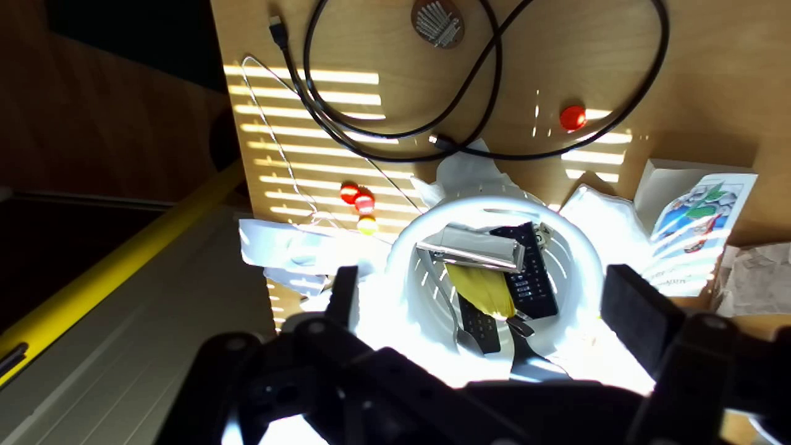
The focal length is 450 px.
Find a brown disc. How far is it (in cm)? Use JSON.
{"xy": [438, 24], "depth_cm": 54.7}
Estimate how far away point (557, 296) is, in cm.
58.6
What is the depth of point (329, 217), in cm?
74.0
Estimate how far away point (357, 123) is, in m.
0.65
